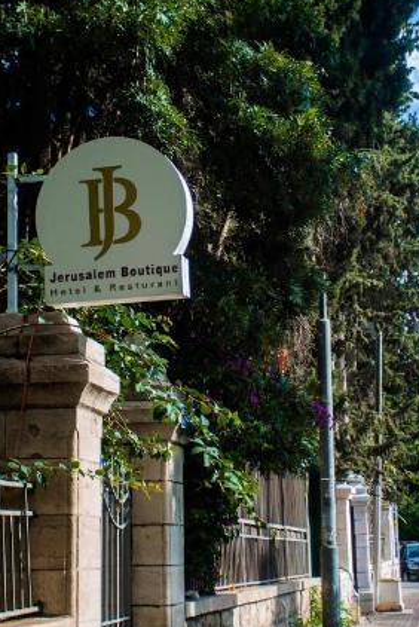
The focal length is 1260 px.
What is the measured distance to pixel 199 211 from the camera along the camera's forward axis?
1252 centimetres

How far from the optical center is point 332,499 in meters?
18.2

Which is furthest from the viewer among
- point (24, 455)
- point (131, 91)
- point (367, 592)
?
point (367, 592)

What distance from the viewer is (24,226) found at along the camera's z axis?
11.1 meters

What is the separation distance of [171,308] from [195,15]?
298 centimetres

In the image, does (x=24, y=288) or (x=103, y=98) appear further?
(x=103, y=98)

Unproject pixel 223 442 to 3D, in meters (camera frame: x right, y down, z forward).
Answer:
(0.13, 1.26, 12.64)

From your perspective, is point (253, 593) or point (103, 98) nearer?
point (103, 98)

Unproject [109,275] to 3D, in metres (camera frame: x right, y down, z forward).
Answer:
(-0.57, -0.22, 7.23)

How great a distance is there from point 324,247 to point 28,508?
40.5ft

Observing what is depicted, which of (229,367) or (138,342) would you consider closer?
(138,342)

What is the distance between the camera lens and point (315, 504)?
25407 mm

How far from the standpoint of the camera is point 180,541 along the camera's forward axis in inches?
384

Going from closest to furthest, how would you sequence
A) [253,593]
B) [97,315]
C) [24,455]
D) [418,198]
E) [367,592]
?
[24,455], [97,315], [253,593], [418,198], [367,592]

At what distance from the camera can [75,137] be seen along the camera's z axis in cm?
1184

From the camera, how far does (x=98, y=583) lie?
7605 millimetres

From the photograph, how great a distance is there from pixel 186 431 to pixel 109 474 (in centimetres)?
170

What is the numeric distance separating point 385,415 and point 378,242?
4533 mm

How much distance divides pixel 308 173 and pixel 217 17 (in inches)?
66.6

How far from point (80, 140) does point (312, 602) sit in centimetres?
1046

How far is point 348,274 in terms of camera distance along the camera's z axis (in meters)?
21.1

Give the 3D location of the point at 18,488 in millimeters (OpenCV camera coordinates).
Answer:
(-1021, 931, 6789)

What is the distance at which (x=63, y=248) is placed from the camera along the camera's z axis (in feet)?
24.0
